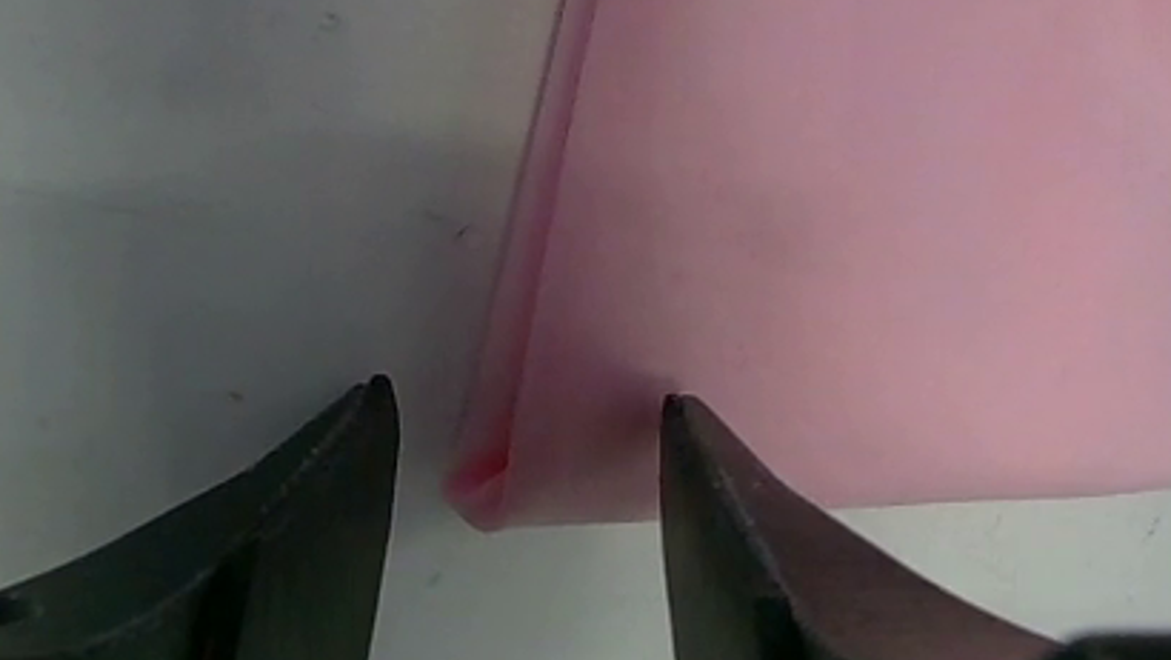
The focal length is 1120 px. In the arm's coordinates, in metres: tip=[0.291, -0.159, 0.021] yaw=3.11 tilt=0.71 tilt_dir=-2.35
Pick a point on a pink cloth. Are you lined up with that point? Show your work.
Pink cloth: pixel (1015, 118)
Where the gripper would land, going straight down: (487, 379)
Gap right in the image: about 0.096 m
Gap up in the image: about 0.028 m
Image right, in the arm's axes = (cos(yaw), sin(yaw)) = (cos(3.11), sin(3.11)) = (-1.000, 0.032)
Image up, in the arm's axes = (-sin(yaw), cos(yaw)) = (-0.032, -1.000)
Move = gap right * image right + gap up * image up = 0.096 * (-1.000, 0.032) + 0.028 * (-0.032, -1.000) = (-0.097, -0.025) m
Goal = tip + move = (0.291, -0.159) + (-0.097, -0.025) = (0.194, -0.184) m
Distance to move = sqrt((-0.097)^2 + (-0.025)^2) = 0.100 m
Lined up (within 0.02 m)? 0.100 >= 0.02, so no
